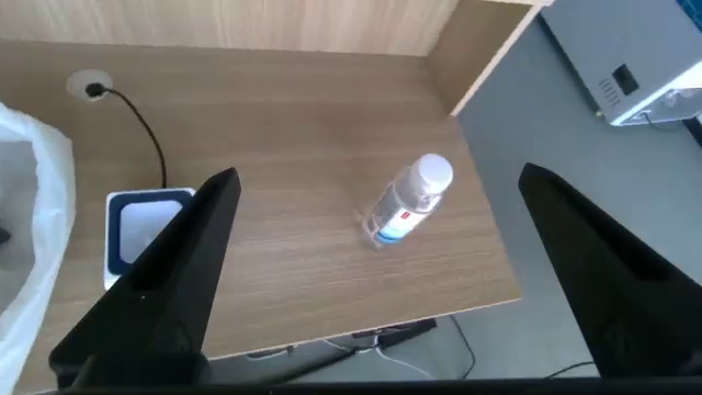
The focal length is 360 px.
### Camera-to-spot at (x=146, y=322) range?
About 0.068m.

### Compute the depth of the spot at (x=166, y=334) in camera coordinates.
About 0.071m.

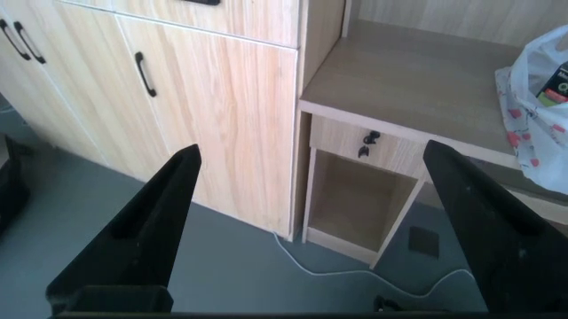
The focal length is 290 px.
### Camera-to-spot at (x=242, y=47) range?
About 0.547m.

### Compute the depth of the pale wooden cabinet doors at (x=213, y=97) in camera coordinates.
About 0.668m.

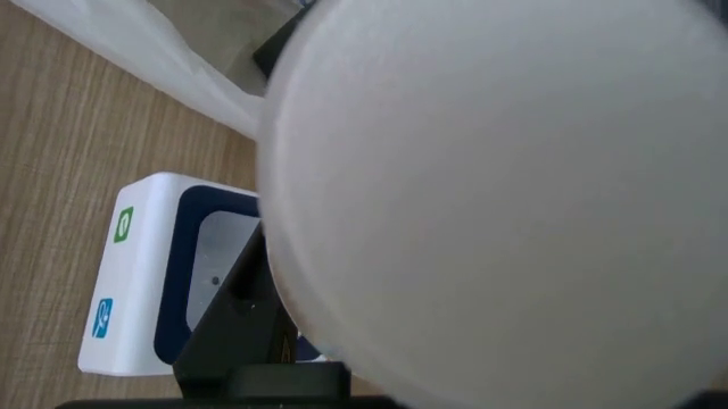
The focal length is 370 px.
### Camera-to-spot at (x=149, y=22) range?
About 0.205m.

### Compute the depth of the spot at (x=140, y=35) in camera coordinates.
About 0.203m.

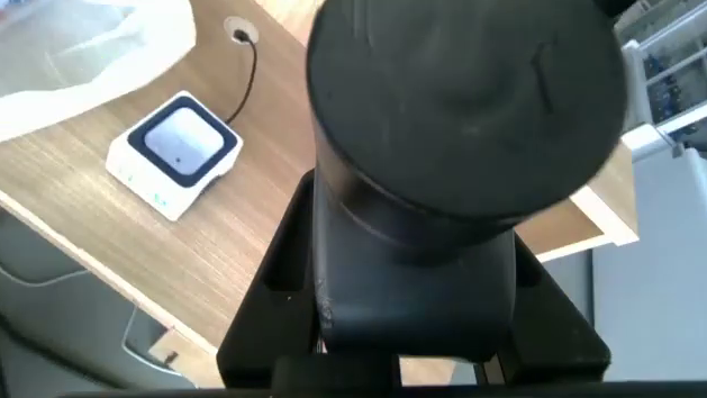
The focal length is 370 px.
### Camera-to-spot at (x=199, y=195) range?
About 0.430m.

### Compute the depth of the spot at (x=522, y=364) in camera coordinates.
About 0.071m.

